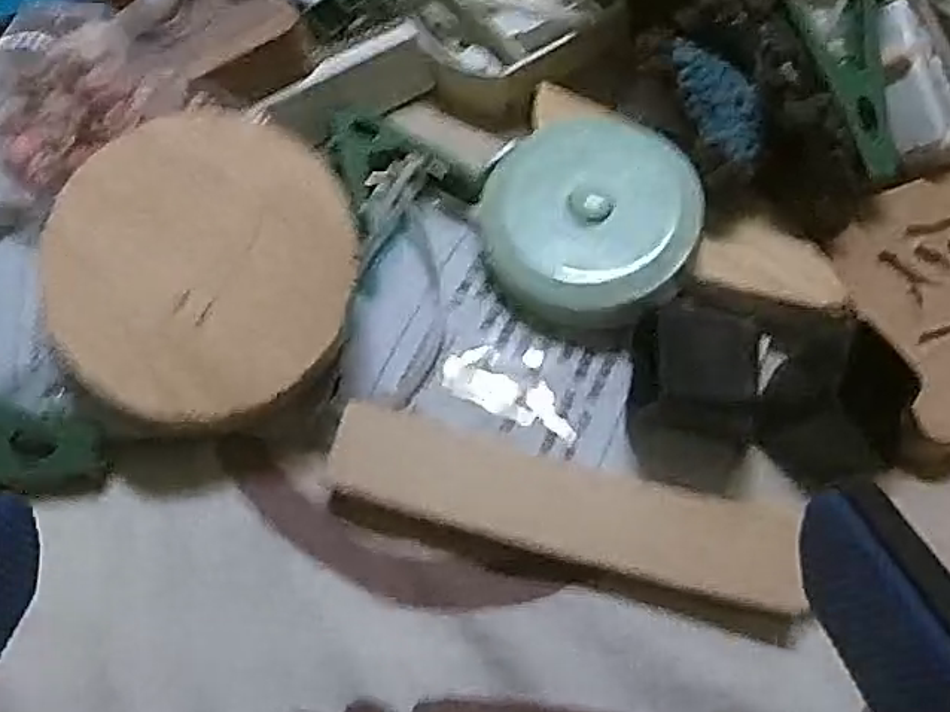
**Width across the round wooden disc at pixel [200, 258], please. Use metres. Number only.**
0.065

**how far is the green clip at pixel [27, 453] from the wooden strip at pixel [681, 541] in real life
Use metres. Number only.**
0.131

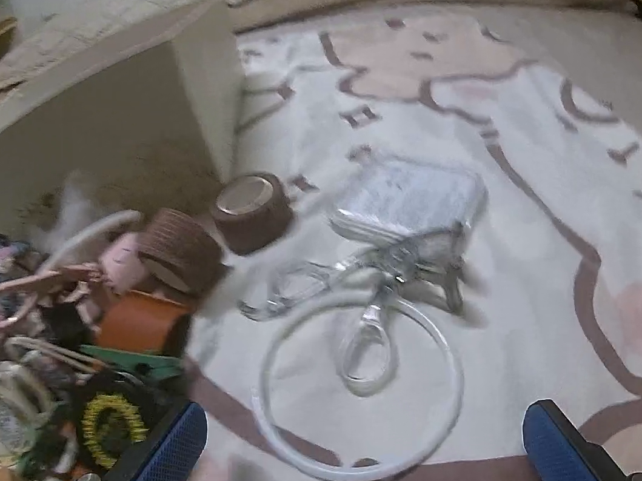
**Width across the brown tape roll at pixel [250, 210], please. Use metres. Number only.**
0.038

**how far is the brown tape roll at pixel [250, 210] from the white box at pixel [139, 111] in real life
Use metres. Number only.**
0.086

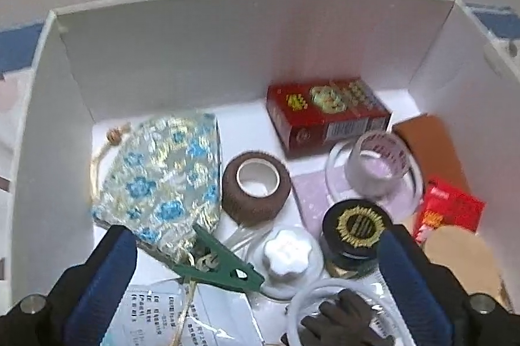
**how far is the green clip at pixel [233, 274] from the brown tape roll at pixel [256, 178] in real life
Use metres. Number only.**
0.068

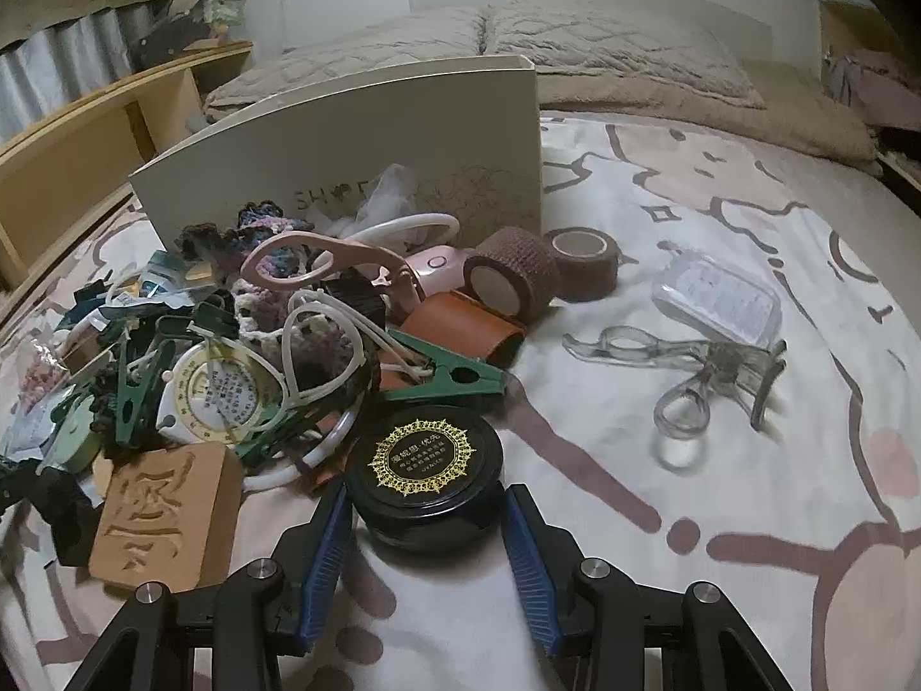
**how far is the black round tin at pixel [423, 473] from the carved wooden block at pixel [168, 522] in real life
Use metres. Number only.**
0.097

